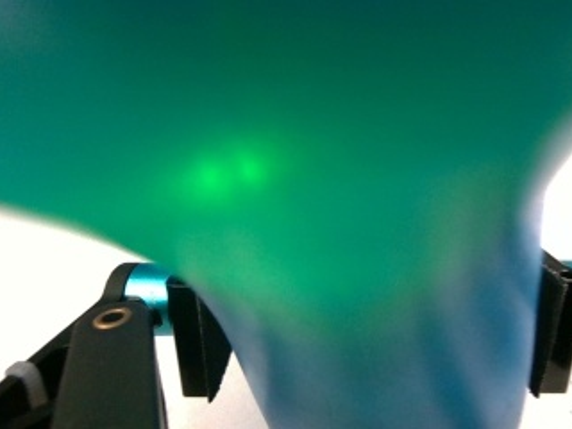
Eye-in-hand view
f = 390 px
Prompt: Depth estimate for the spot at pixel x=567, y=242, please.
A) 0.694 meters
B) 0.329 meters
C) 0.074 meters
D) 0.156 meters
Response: D

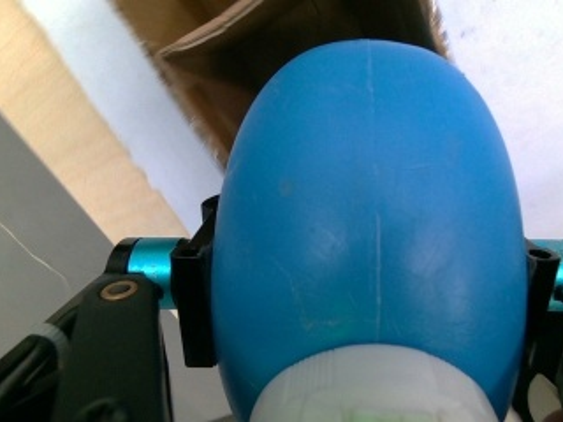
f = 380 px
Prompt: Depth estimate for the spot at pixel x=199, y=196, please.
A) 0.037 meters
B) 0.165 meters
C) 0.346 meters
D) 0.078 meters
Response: C

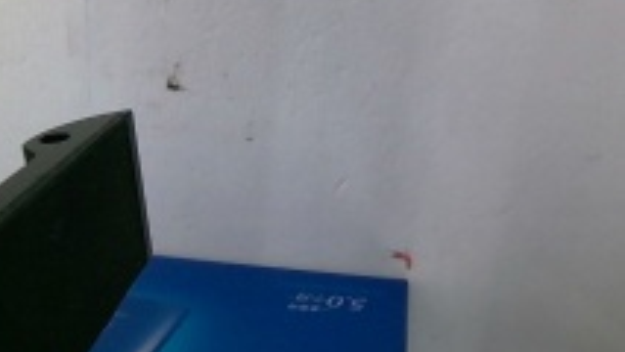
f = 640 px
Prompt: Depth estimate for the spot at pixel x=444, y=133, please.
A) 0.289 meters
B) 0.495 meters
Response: A

